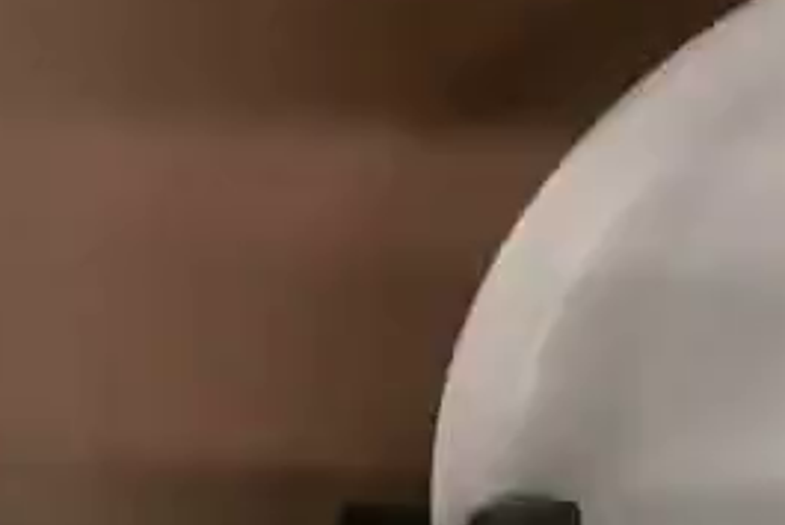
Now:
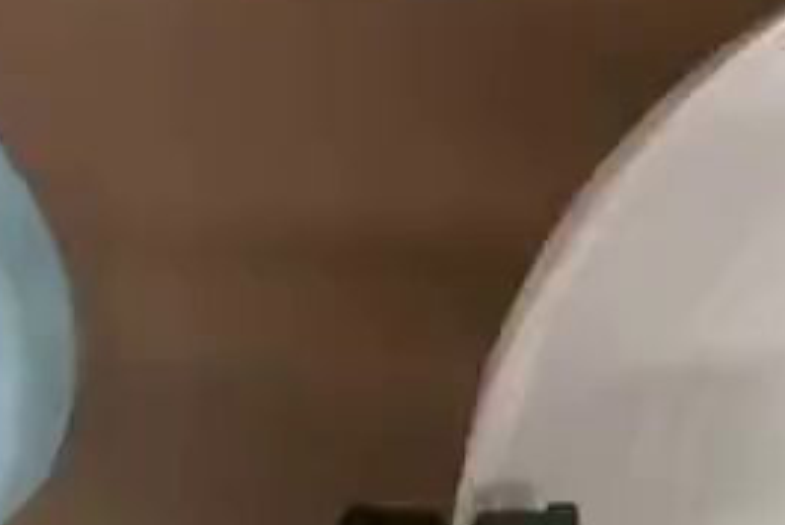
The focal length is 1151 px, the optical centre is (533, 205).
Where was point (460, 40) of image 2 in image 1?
out of view
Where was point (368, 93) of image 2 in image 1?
[364, 55]
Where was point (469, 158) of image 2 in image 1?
[534, 162]
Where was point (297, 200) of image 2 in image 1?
[252, 243]
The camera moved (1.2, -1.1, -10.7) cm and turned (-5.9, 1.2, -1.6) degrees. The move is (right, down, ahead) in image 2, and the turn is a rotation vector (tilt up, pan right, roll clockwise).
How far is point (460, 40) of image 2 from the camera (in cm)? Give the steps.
Match in image 1: out of view, so can't triangulate
Depth by eye ~ 25.3 cm
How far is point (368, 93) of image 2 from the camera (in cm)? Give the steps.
Match in image 1: (364, 55)
Lens distortion: small
Without the rotation = (364, 55) rotated by (5.9, -1.2, 1.6) degrees = (342, -73)
Disparity in y = -73 - 93 = -166 px
Pixels from centre = -73 - 205 = -278 px
Depth = (focal length * move down - pixels from centre * move ahead) / disparity = (1151 * (-1.1) - (-278) * (-10.7)) / (-166) = (-1266.1 - 2974.6) / (-166) = -4240.7 / (-166) = 25.5 cm
